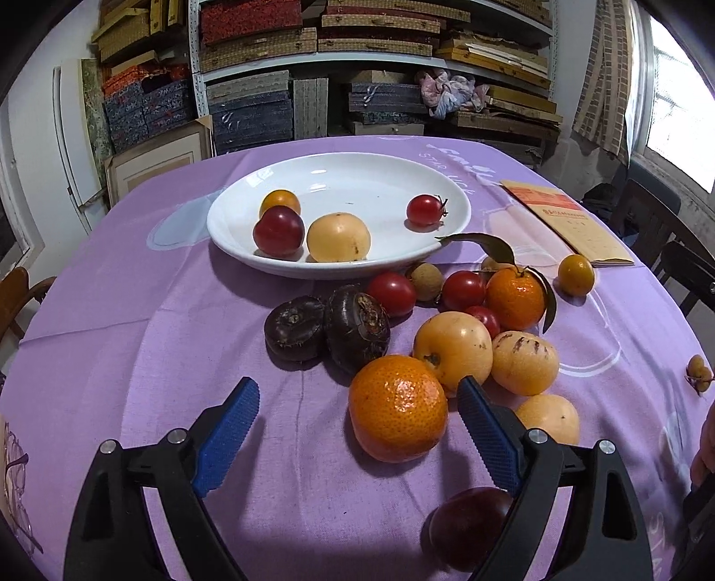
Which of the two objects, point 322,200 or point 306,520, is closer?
point 306,520

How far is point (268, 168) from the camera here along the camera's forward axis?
303 mm

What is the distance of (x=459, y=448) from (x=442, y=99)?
4.409ft

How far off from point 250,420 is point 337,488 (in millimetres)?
53

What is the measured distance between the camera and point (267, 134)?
106.7 cm

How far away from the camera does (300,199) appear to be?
0.971ft

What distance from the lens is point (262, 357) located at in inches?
6.31

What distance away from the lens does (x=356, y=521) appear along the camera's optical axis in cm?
9.7

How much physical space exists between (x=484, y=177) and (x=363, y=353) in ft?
1.340

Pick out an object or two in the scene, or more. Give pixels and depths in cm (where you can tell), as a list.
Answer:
- round orange tangerine (397, 407): 9.7 cm
- purple tablecloth (134, 358): 15.4 cm
- white oval ceramic plate (451, 224)

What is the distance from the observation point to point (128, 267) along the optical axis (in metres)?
0.235

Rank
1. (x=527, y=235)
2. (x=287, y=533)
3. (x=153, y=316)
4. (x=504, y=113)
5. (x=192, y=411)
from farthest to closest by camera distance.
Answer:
1. (x=504, y=113)
2. (x=527, y=235)
3. (x=153, y=316)
4. (x=192, y=411)
5. (x=287, y=533)

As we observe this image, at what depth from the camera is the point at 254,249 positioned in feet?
0.732

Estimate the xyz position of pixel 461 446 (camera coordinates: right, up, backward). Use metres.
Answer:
(0.053, -0.073, -0.121)

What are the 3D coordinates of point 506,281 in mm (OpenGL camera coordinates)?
(95, 15, -159)

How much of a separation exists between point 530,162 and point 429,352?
167.5 cm

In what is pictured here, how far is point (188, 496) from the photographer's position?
45mm

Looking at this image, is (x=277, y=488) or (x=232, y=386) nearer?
(x=277, y=488)
